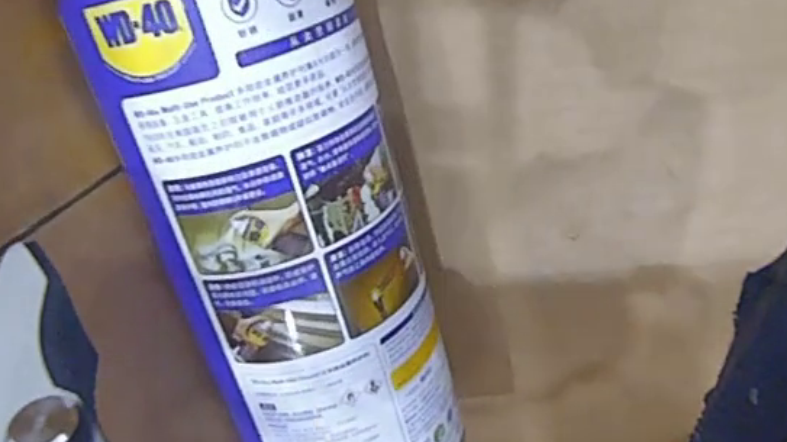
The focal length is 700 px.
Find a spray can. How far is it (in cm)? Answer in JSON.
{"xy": [267, 197], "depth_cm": 14.7}
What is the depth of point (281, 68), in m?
0.140
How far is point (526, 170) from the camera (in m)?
0.198
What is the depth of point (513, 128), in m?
0.193
